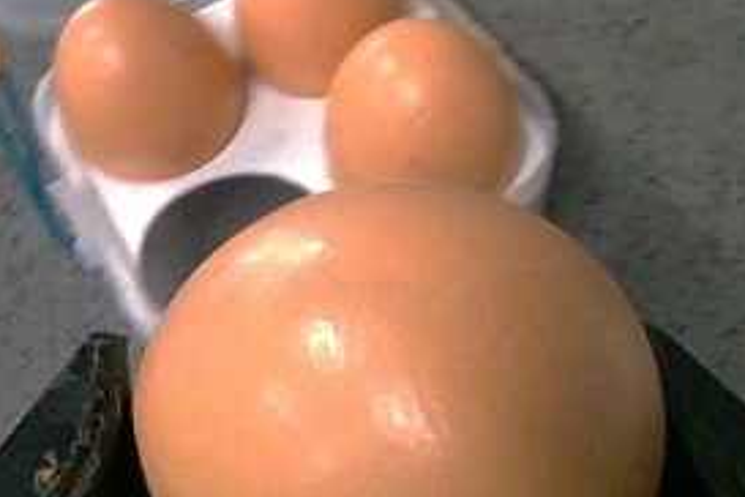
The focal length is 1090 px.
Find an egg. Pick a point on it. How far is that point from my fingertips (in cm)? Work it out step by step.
Where the fingertips would meet: pixel (343, 364), depth ≈ 10.0 cm
Egg: pixel (399, 394), depth ≈ 7.6 cm
Ahead = object depth - fingertip depth = 7.6 - 10.0 = -2.4 cm
Right of the fingertips ≈ 0.2 cm
Down from the fingertips ≈ -0.3 cm
Distance = sqrt(ahead^2 + right^2 + down^2) = sqrt((-2.4)^2 + 0.2^2 + (-0.3)^2) = 2.4 cm
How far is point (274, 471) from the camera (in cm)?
7.7
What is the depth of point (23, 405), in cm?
25.1
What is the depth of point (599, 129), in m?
0.274
